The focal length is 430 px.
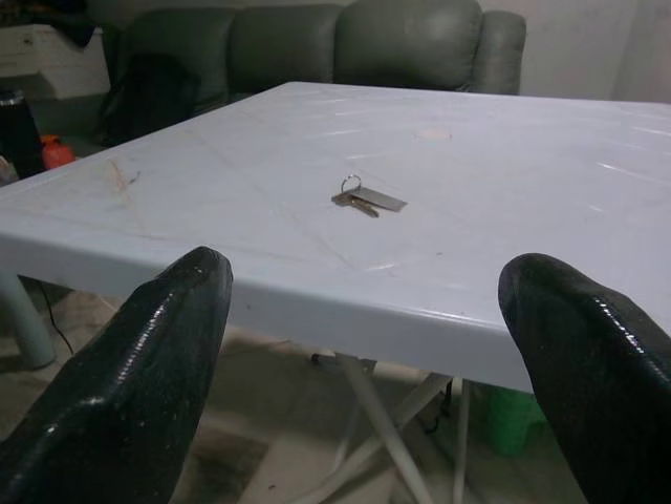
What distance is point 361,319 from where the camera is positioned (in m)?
0.244

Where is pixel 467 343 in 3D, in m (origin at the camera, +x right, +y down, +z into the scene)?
(0.072, 0.052, 0.227)

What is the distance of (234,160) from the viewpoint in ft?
1.564

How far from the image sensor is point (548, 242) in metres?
0.306

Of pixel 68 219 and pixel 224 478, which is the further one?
pixel 224 478

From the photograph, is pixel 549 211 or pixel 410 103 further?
pixel 410 103

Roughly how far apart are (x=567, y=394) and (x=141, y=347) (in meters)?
0.072

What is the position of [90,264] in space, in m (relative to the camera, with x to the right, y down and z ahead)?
(-0.171, 0.012, 0.303)

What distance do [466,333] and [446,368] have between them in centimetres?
2.5

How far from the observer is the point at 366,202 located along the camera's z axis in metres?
0.370

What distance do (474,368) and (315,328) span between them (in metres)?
0.093

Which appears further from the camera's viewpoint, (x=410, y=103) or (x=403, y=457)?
(x=410, y=103)

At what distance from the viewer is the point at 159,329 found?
0.218 ft

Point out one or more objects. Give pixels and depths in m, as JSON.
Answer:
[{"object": "keys", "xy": [366, 198], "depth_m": 0.371}]

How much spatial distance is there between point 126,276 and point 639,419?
30.0cm

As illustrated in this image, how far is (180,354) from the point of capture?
7.1cm

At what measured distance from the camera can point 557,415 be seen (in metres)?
0.079

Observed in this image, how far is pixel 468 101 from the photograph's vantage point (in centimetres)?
80.4
